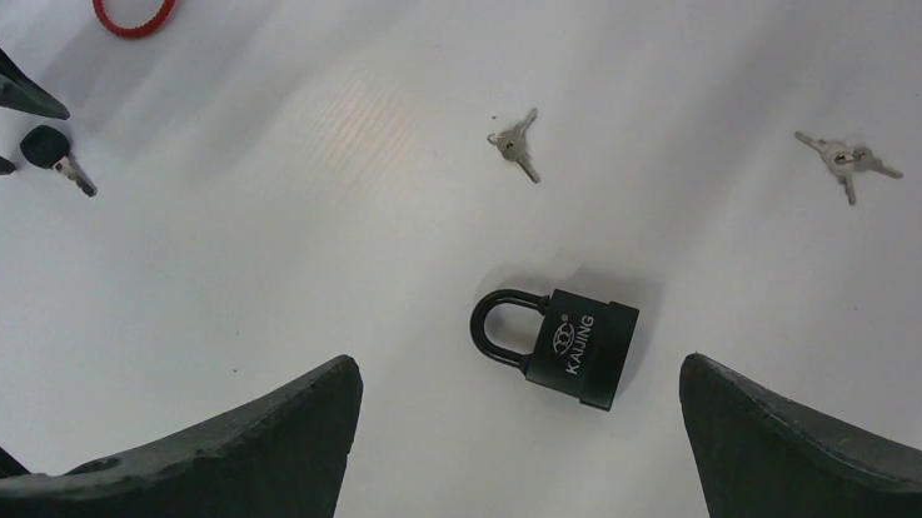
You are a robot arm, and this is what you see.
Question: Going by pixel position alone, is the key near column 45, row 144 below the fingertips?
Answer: No.

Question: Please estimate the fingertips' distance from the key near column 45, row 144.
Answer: 396 mm.

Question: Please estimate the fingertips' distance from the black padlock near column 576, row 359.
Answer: 137 mm.

